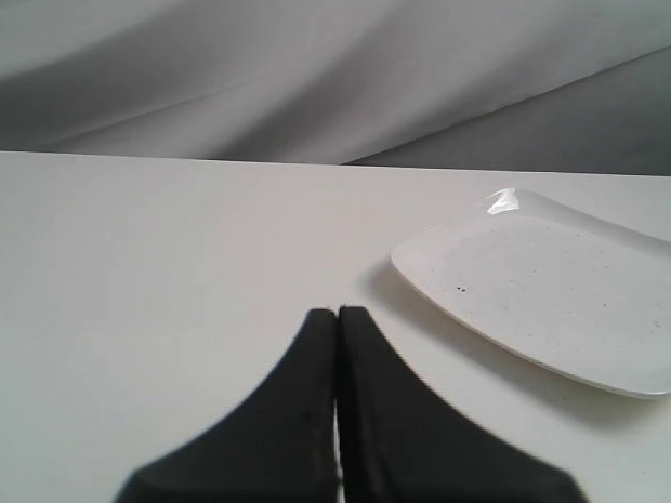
Where in the image do you see a glossy white square plate, and how far from the camera (in mm)? If something is missing from the image, reply skip.
(551, 288), 440 mm

